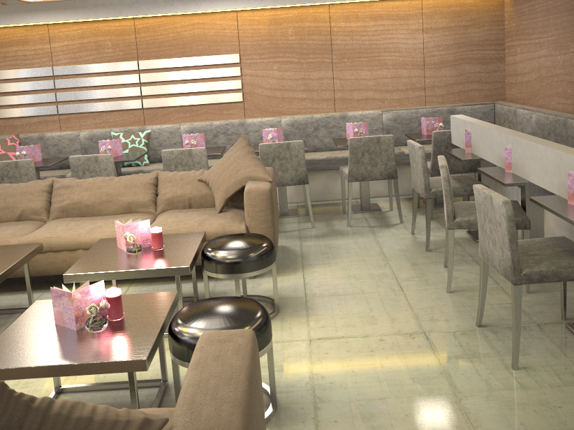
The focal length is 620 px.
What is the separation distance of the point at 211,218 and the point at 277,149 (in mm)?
1138

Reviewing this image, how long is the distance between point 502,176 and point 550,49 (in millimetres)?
2260

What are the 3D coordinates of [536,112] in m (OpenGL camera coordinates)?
(2.17, 0.89, -5.31)

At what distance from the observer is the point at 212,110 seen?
21.3 ft

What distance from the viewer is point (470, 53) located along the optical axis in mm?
6360

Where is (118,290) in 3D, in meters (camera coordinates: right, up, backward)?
(-0.69, -0.31, -2.59)

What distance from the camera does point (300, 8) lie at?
6237mm

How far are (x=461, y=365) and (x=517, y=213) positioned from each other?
1.11 m

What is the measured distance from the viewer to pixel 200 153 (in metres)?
5.10

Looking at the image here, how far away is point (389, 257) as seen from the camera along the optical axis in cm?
441

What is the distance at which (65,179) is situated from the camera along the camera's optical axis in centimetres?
462

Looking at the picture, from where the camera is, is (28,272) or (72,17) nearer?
(28,272)

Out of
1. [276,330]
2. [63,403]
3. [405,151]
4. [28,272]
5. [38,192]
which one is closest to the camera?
[63,403]

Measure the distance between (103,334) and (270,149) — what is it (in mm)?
2865

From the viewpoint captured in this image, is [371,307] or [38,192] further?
[38,192]

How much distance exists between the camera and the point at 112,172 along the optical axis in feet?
16.9

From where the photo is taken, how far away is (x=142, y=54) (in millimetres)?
6348

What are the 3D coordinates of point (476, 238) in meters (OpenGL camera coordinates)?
(1.41, -0.17, -4.64)

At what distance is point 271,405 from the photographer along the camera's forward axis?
2.63m

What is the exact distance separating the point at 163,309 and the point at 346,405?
862 mm

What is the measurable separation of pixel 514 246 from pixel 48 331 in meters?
1.99

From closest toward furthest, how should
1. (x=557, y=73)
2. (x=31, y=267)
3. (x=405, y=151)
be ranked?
(x=31, y=267), (x=557, y=73), (x=405, y=151)

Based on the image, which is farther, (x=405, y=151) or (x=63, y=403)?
(x=405, y=151)
